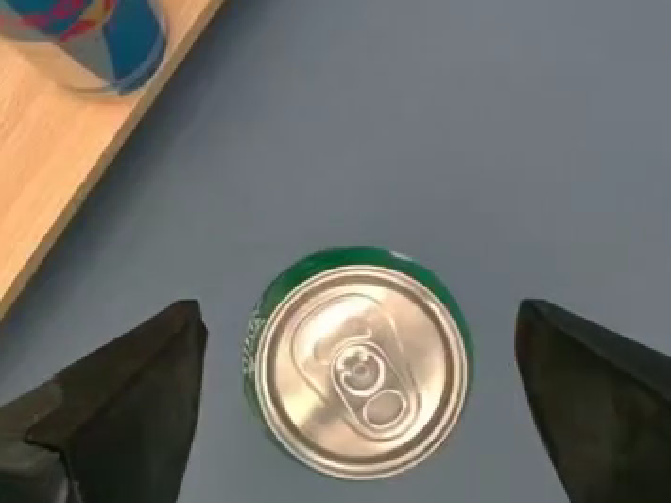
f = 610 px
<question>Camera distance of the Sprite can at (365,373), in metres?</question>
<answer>That's 0.150 m.</answer>
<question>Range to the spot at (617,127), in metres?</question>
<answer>The camera is 0.283 m from the spot at (617,127).</answer>
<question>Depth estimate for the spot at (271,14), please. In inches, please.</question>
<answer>That's 11.0 in.</answer>
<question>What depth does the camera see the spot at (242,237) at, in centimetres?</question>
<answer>Looks like 27.1 cm.</answer>
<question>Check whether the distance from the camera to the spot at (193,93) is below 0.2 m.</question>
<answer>No</answer>
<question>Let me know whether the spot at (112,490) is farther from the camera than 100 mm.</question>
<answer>No</answer>
